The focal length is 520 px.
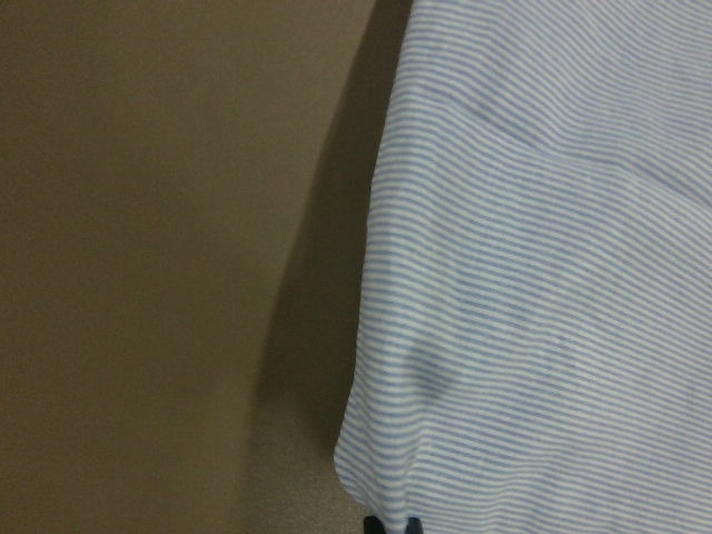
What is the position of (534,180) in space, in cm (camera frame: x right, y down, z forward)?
(6.6, -3.3, 19.3)

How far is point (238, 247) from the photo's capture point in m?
0.167

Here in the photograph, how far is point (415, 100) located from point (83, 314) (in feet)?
0.408

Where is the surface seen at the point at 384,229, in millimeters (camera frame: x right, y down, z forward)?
(9, -13, 164)

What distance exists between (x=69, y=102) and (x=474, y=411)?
0.162 metres

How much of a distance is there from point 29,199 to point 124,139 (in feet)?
0.106

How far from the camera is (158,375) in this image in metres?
0.163

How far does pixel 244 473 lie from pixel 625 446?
14.6 centimetres

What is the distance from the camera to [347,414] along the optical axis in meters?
0.162

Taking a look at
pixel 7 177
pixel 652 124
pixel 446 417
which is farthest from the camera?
pixel 652 124

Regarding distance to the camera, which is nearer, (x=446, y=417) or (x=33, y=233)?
(x=33, y=233)

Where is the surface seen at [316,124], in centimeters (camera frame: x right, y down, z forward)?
(-1.3, -4.8, 17.1)

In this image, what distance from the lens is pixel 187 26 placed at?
0.522 ft

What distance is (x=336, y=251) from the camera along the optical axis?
176 millimetres

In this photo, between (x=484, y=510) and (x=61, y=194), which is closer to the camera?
(x=61, y=194)

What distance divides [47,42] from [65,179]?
40mm

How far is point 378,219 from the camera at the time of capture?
16.5 centimetres

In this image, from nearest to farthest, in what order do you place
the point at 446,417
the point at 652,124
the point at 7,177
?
the point at 7,177 → the point at 446,417 → the point at 652,124

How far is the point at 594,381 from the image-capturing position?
0.197 meters

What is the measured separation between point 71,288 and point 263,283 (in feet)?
0.186

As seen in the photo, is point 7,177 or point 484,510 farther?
point 484,510

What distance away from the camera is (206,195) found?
0.164 m

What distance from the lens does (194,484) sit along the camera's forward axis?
0.550 ft
